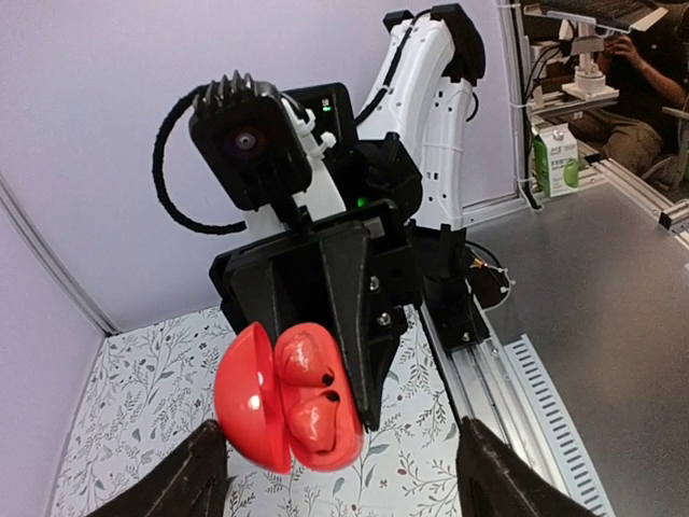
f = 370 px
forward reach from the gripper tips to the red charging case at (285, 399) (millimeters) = 12
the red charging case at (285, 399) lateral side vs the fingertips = left
